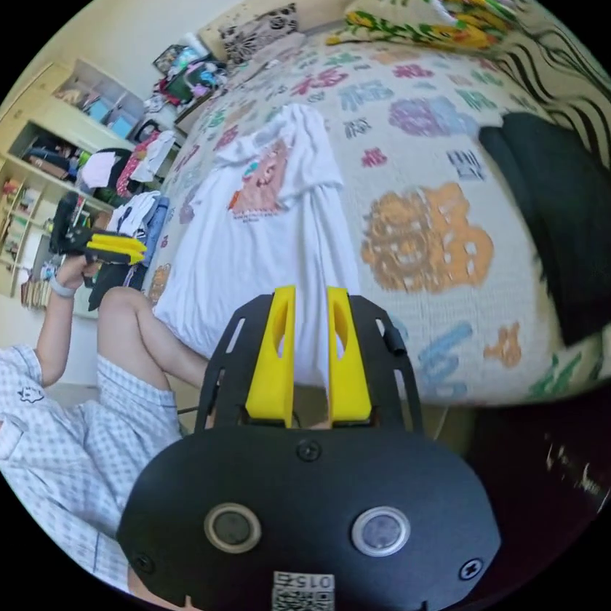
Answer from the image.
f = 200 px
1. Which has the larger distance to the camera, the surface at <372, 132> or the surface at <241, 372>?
the surface at <372, 132>
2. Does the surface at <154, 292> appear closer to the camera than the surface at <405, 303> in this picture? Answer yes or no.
no
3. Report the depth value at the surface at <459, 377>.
roughly 0.20 m
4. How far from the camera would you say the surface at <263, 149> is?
roughly 0.41 m
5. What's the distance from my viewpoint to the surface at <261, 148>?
roughly 0.42 m
